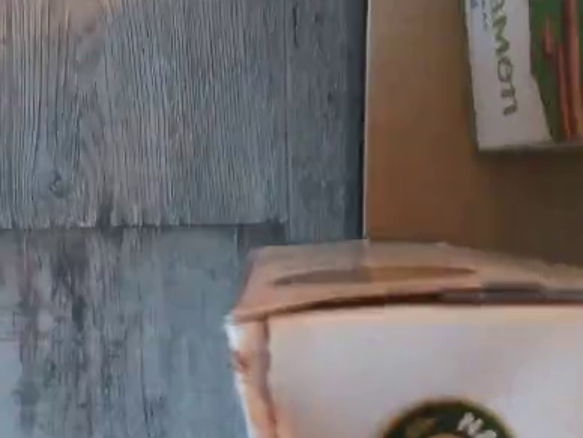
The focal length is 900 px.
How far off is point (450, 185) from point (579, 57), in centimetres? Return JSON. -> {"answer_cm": 10.8}
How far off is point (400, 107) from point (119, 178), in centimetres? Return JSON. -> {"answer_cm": 13.8}
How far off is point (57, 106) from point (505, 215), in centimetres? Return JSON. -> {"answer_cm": 19.7}
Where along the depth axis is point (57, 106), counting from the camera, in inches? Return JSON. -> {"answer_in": 15.4}
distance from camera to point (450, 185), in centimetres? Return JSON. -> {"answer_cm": 31.7}
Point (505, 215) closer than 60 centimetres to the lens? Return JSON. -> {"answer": true}
